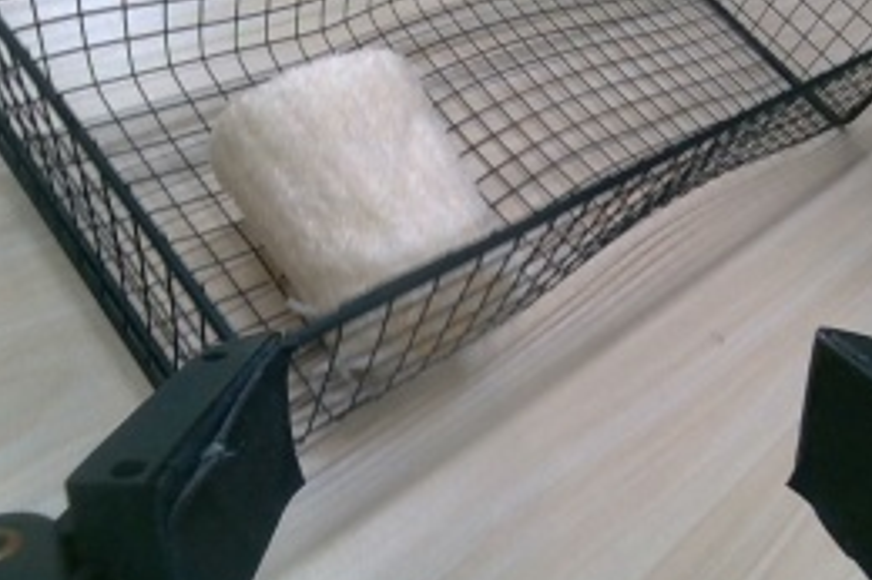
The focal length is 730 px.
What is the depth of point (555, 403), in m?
0.244
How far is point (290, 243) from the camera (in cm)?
19.1
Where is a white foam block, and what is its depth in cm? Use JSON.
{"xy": [350, 186], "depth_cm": 18.6}
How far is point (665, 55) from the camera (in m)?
0.372
